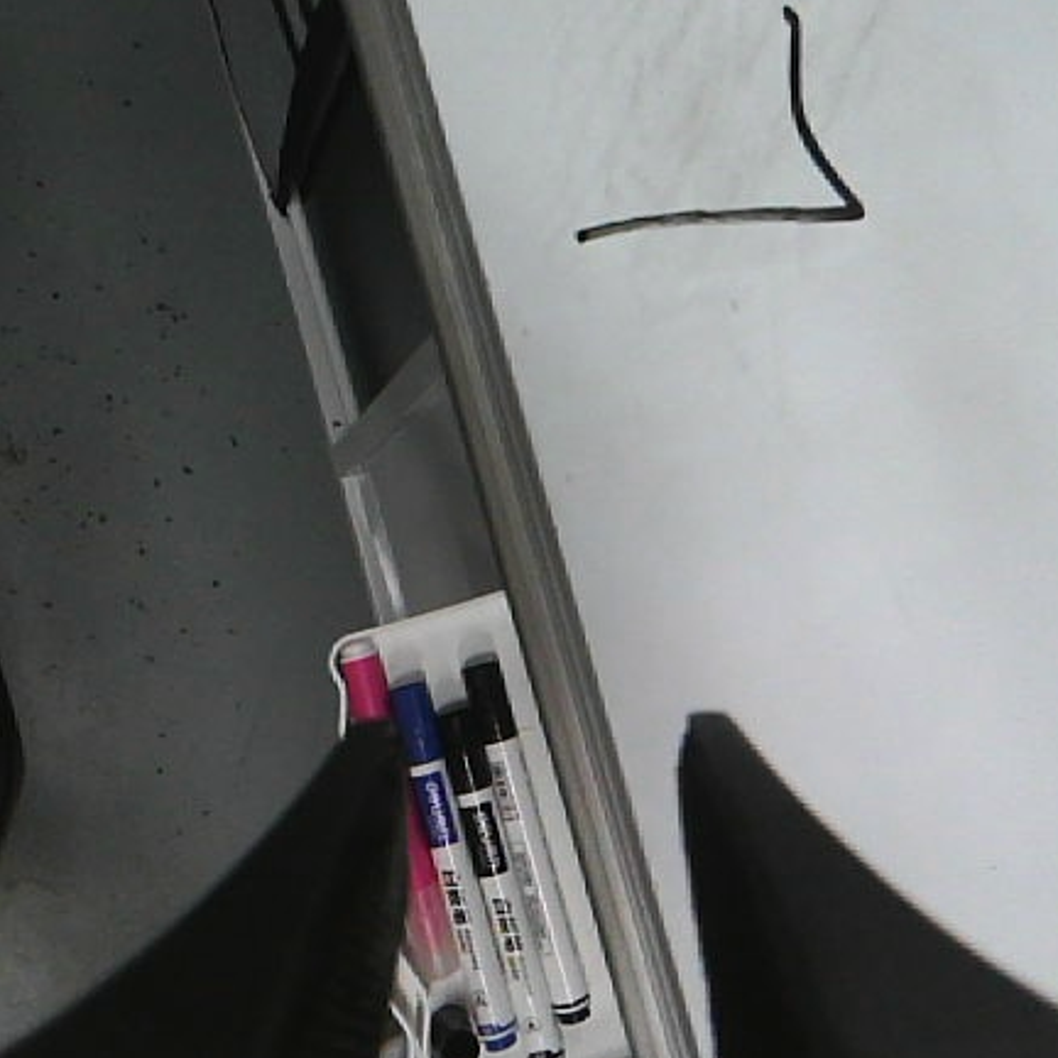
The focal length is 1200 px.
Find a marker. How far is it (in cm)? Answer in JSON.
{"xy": [483, 674], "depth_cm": 48.2}
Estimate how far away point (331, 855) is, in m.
0.086
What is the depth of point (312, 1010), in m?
0.068
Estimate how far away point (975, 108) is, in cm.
26.8
